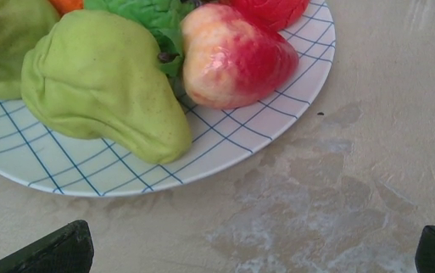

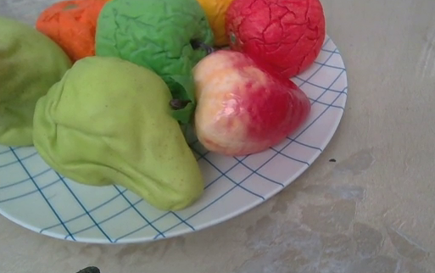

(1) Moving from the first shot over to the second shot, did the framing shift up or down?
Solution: up
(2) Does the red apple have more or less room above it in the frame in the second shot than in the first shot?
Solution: more
